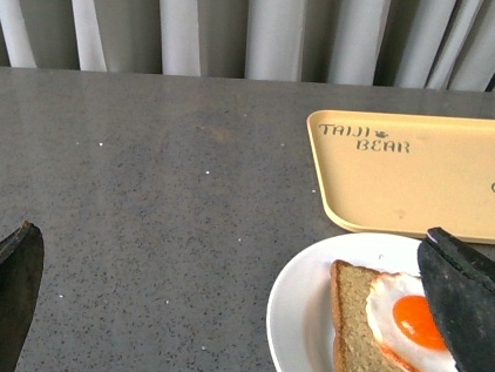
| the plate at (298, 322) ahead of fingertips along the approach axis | 5.7in |
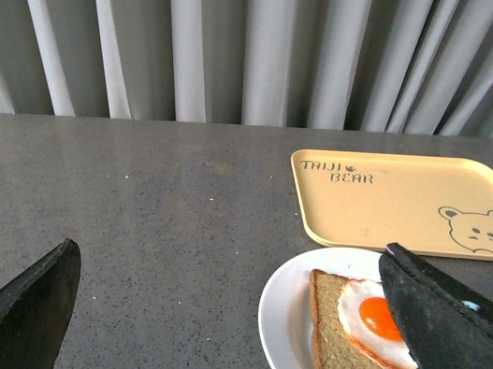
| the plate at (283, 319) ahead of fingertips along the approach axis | 5.7in |
